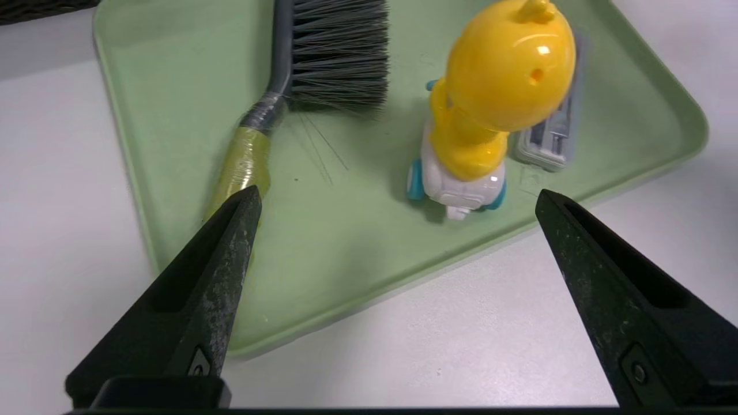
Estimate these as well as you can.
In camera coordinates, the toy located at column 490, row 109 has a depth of 6.1in.
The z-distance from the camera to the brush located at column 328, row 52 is 8.8in.
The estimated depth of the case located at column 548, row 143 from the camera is 9.6in.
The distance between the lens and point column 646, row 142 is 10.6in.
